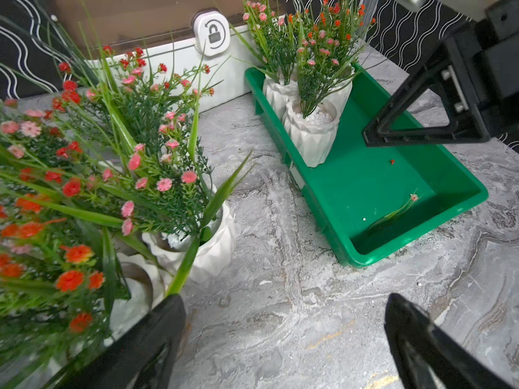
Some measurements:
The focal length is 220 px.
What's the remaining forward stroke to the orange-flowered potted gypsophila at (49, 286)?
19 mm
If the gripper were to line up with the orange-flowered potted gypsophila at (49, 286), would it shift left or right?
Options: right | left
left
